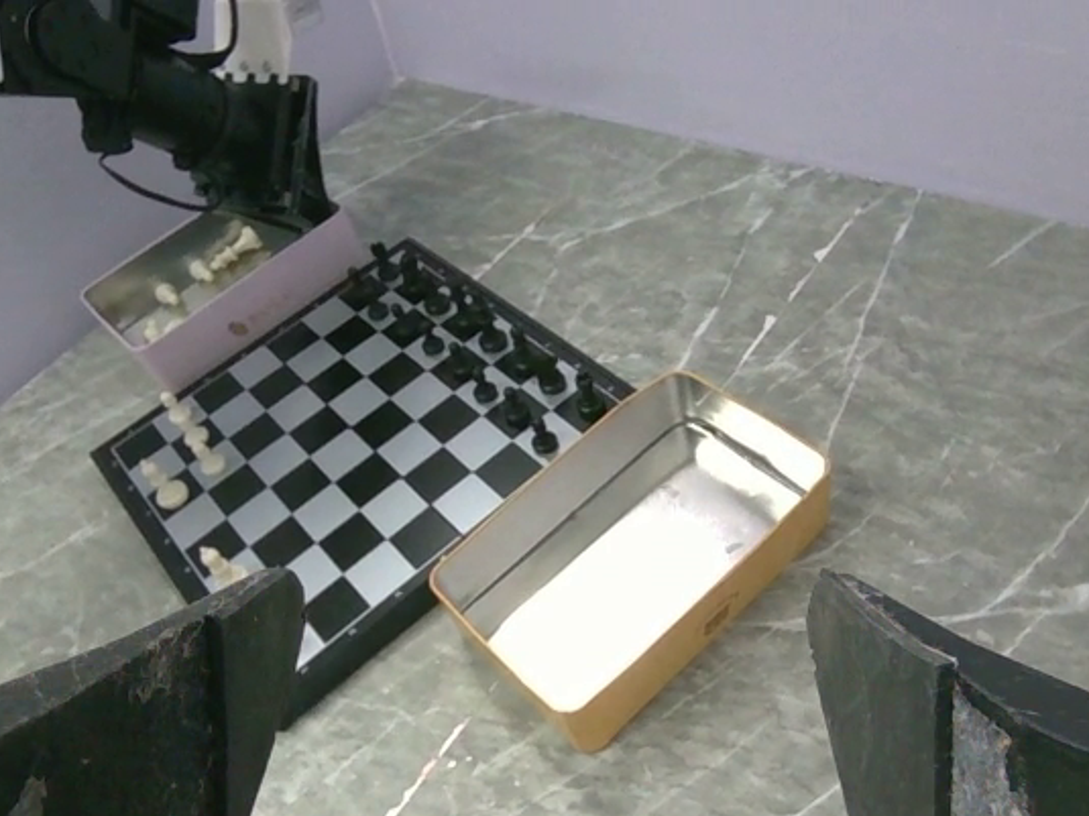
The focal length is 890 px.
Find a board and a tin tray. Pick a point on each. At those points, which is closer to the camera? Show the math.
Board: pixel (369, 448), depth ≈ 56.1 cm
Tin tray: pixel (632, 548), depth ≈ 49.3 cm
Compare the depths: 49.3 < 56.1
Closer to the camera: tin tray
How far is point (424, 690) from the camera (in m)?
0.47
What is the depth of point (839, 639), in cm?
13.1
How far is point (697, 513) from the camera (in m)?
0.50
